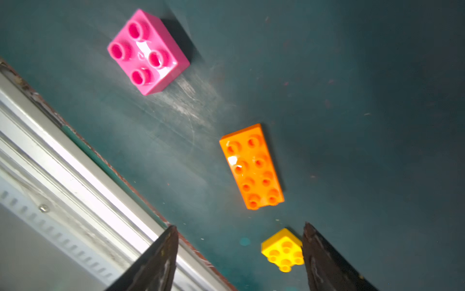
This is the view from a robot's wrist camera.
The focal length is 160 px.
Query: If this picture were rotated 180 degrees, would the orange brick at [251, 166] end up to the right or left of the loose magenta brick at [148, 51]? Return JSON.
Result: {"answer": "left"}
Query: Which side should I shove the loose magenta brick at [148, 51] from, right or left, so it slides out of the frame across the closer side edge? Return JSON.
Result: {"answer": "right"}
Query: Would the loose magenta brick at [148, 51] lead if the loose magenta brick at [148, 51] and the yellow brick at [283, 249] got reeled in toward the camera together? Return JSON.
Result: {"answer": "yes"}
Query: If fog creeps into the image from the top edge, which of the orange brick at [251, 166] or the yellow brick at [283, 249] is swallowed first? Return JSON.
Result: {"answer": "the orange brick"}
